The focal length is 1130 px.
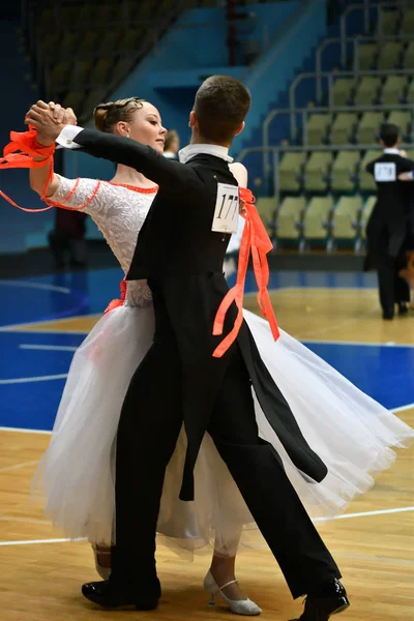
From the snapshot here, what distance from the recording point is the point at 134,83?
2022cm

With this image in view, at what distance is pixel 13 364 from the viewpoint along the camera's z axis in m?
8.94

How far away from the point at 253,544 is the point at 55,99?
17.9 m

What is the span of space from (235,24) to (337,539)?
17170 millimetres

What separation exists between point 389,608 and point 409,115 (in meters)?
15.1

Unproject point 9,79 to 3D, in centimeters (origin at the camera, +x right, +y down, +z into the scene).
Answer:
(-369, -433, 2127)

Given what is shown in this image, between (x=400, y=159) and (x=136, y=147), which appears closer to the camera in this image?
(x=136, y=147)

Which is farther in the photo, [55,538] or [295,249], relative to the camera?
[295,249]

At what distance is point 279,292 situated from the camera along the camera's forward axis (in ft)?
44.8

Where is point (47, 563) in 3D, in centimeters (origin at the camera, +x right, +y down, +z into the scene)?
(-58, 92, 414)

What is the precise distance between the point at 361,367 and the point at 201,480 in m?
5.02

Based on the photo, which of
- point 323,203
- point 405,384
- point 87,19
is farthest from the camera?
point 87,19

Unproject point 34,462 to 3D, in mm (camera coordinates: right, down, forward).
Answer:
(-877, 772, 5777)

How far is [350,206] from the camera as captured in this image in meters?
17.3

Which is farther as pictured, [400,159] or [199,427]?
[400,159]

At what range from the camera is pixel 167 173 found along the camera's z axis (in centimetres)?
321

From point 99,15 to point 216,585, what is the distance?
19.0 m

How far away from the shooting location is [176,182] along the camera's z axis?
10.6 feet

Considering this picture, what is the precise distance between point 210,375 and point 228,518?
509 mm

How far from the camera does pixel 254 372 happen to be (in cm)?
344

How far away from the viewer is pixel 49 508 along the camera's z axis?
12.1ft

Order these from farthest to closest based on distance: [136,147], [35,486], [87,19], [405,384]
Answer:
[87,19] > [405,384] > [35,486] > [136,147]

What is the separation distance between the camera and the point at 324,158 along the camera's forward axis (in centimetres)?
1830
